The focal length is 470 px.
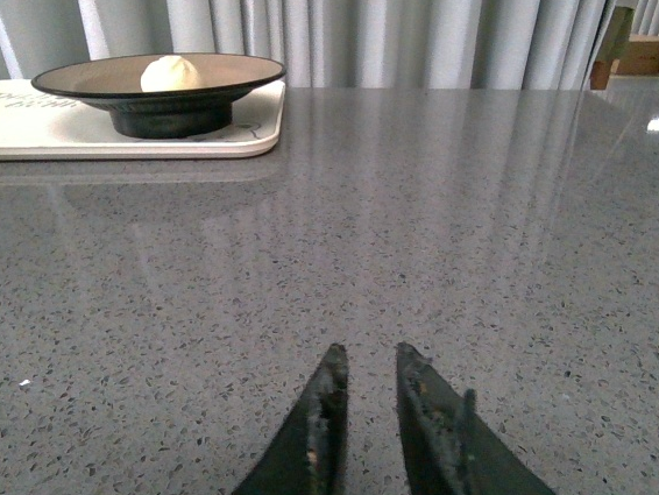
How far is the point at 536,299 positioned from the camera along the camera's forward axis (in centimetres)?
21.5

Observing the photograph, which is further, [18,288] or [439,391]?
[18,288]

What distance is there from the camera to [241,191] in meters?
0.320

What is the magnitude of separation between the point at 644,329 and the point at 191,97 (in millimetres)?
334

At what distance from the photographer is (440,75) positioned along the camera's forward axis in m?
0.657

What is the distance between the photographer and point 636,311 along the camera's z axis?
0.684 ft

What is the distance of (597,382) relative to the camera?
0.170m

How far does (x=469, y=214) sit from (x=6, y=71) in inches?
25.83

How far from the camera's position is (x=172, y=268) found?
23.2 centimetres

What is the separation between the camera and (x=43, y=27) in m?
0.598

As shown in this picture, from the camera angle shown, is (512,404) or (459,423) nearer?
(459,423)

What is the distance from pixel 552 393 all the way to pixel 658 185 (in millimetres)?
260

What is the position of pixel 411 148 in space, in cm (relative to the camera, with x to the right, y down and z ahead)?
(7.2, -8.7, 40.9)

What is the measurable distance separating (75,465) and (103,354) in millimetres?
48

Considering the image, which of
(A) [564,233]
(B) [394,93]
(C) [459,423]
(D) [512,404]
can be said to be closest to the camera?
(C) [459,423]

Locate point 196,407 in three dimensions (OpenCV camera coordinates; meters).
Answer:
(-0.046, 0.055, 0.157)

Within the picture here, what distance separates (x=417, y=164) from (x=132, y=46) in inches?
17.64

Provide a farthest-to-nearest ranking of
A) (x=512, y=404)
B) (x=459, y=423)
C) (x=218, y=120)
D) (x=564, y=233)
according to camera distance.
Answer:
(x=218, y=120) → (x=564, y=233) → (x=512, y=404) → (x=459, y=423)

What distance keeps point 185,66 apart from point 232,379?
33.5 cm

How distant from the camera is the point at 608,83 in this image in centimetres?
66.8

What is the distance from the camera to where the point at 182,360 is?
0.176 m

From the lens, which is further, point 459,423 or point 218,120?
point 218,120

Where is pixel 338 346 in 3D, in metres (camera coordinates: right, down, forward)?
(0.003, 0.039, 0.185)
